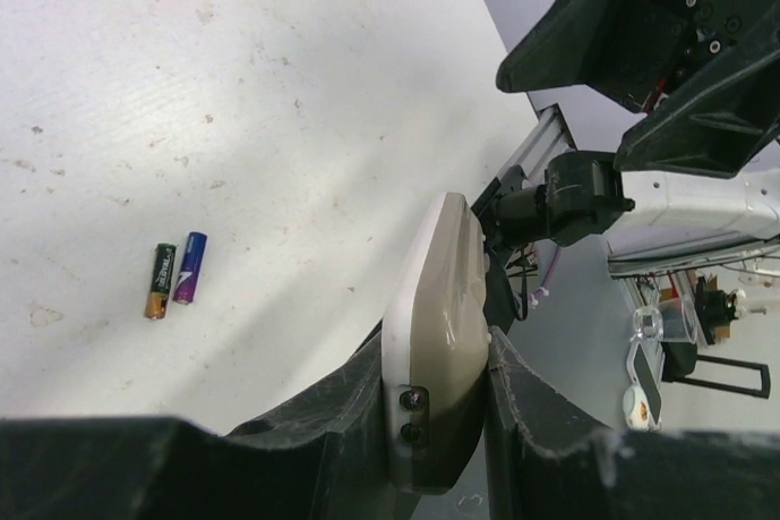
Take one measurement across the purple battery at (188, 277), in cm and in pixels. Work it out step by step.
Physical size ~ 4.4 cm
Edge pixels: (182, 303), (199, 232)
Size in the image = sqrt((199 - 182)**2 + (303 - 232)**2) = 73 px
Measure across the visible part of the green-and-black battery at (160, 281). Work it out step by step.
Physical size ~ 4.3 cm
Edge pixels: (154, 318), (167, 243)
Size in the image = sqrt((167 - 154)**2 + (318 - 243)**2) = 76 px
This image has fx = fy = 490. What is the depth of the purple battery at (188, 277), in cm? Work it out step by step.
Depth = focal length * physical size / size in the image = 490 * 4.4 / 73 = 29.5 cm
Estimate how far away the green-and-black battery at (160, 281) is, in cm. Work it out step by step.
Depth = focal length * physical size / size in the image = 490 * 4.3 / 76 = 27.7 cm
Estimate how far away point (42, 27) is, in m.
0.26
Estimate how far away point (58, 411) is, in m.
0.23
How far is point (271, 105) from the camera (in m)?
0.36
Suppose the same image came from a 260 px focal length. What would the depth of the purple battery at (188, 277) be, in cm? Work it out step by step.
Depth = focal length * physical size / size in the image = 260 * 4.4 / 73 = 15.7 cm
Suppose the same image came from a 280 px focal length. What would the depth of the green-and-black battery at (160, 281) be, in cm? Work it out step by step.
Depth = focal length * physical size / size in the image = 280 * 4.3 / 76 = 15.8 cm
